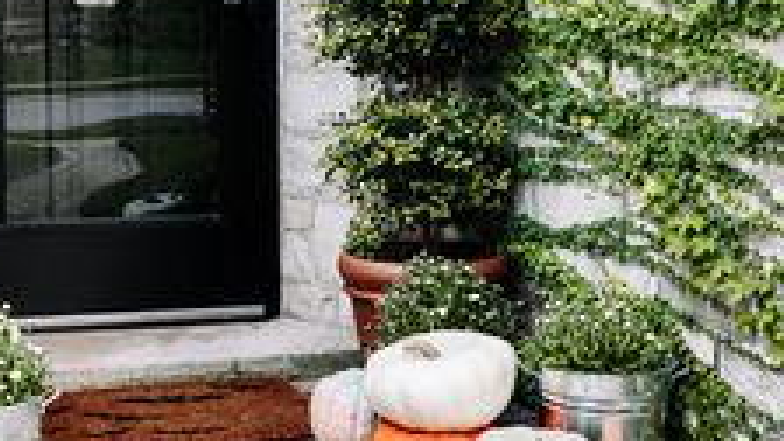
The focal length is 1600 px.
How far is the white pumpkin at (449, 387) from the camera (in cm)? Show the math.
Edges: (362, 379), (517, 379)
Physical size ≈ 37.1 cm
Size in the image = 517 − 362 = 155 px
Distance from the camera = focal length × physical size / size in the image = 1600 × 37.1 / 155 = 383.0 cm
